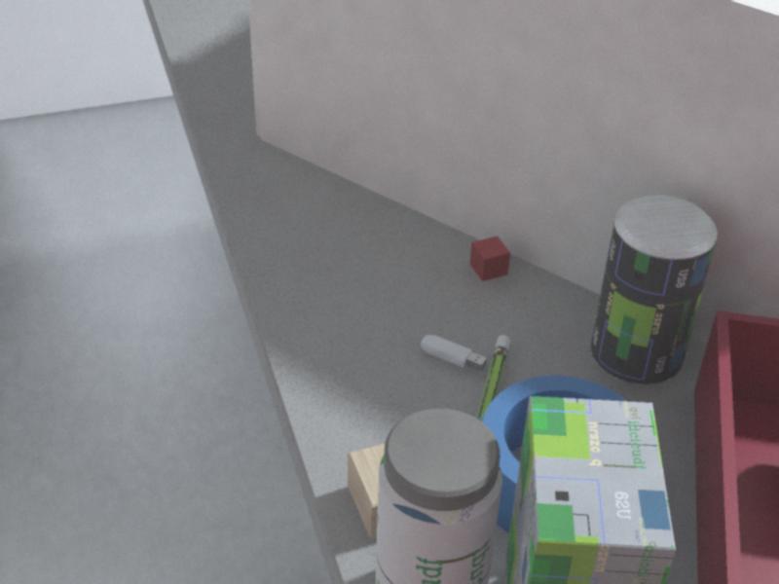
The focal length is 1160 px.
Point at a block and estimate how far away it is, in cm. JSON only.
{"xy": [490, 258], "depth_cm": 88.0}
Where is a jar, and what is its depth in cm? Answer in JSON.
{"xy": [437, 500], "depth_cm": 57.2}
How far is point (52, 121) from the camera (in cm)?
241.1
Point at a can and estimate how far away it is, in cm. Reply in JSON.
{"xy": [651, 288], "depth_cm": 75.1}
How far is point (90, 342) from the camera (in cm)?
192.0
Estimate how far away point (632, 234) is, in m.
0.744
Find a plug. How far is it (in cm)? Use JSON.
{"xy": [453, 352], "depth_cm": 81.9}
